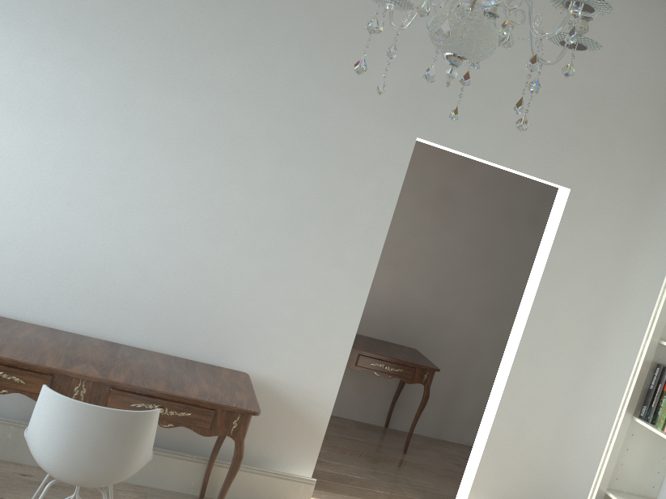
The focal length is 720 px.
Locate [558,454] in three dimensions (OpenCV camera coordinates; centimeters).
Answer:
(128, 116, 403)

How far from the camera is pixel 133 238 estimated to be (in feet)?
11.0

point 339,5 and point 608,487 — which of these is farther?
point 608,487

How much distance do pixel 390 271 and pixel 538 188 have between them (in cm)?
133

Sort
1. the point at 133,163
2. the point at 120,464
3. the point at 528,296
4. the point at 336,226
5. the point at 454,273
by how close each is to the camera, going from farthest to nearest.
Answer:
the point at 454,273 > the point at 528,296 > the point at 336,226 > the point at 133,163 > the point at 120,464

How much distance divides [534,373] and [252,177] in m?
1.87

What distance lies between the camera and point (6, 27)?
313 centimetres

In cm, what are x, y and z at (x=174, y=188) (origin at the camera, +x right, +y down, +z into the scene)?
(-74, -28, 337)

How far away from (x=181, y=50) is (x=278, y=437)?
6.40 ft

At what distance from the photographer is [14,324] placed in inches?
124

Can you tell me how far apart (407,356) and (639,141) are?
7.05ft

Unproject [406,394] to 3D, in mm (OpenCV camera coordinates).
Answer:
(572, 1125, 5546)

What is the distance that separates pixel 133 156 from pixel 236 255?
660 millimetres

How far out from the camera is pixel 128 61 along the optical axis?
3254 mm

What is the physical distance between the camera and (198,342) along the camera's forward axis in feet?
11.5

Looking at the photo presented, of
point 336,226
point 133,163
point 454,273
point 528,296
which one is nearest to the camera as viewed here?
point 133,163

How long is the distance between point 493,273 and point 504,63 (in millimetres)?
2259

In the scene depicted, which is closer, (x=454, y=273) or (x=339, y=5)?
(x=339, y=5)

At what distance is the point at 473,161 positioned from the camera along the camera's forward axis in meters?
5.39

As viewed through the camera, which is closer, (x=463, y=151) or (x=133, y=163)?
(x=133, y=163)

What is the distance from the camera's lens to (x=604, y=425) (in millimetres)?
4064

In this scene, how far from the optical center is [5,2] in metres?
3.12

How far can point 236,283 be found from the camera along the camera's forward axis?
3500mm
